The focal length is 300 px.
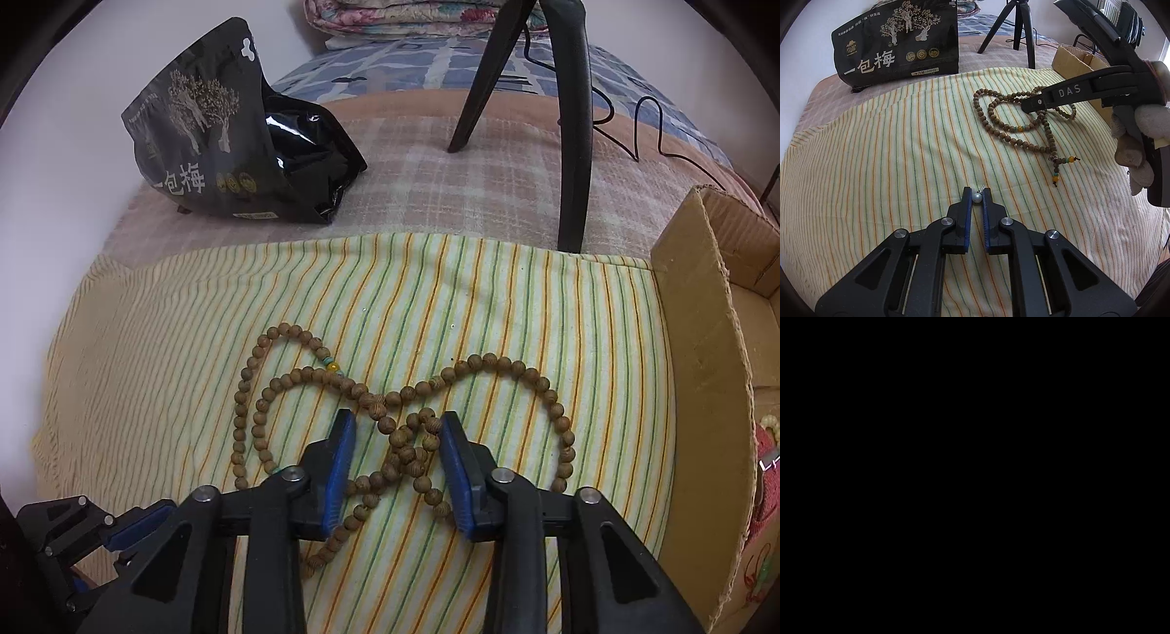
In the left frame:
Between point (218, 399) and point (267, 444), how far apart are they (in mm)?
43

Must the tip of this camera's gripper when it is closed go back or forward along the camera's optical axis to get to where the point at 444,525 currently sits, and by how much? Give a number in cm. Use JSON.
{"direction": "back", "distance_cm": 2.8}

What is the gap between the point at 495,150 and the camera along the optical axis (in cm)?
19.2

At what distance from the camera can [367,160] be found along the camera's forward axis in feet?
0.682

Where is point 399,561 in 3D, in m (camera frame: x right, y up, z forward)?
(0.003, -0.090, 0.098)

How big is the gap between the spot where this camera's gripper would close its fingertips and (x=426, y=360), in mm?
30

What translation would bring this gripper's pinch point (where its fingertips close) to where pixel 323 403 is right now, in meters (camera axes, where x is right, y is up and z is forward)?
(-0.033, 0.007, 0.004)

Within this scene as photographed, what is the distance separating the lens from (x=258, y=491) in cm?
6.7

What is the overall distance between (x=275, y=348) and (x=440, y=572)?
5.17 inches

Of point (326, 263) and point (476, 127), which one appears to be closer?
point (326, 263)

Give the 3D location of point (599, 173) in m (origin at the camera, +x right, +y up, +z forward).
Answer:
(0.162, 0.130, 0.168)

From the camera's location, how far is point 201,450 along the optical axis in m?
0.133

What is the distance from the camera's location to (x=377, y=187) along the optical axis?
0.191 metres

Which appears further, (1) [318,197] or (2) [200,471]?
(1) [318,197]

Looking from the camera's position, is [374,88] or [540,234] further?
[374,88]

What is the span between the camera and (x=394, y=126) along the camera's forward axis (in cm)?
22.7

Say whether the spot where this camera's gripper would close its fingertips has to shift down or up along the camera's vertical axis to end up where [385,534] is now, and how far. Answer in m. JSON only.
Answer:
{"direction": "down", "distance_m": 0.043}

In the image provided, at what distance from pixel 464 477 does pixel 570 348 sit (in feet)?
0.269

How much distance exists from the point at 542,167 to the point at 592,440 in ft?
0.622

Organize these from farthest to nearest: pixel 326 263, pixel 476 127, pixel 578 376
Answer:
pixel 476 127 > pixel 326 263 > pixel 578 376

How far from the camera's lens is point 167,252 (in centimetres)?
22.0

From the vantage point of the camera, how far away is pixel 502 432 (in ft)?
0.368

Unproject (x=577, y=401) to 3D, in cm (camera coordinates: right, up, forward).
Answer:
(7.9, -2.7, 10.9)

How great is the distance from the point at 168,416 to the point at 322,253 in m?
0.142

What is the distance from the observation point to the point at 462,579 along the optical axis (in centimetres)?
8.9

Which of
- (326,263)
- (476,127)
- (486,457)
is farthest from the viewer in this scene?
(476,127)
